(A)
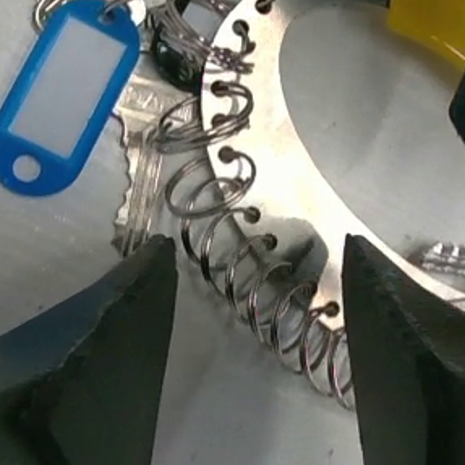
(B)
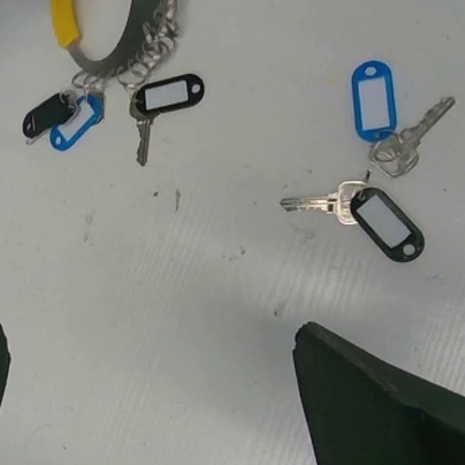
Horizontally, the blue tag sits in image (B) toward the right.
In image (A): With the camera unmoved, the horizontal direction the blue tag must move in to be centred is right.
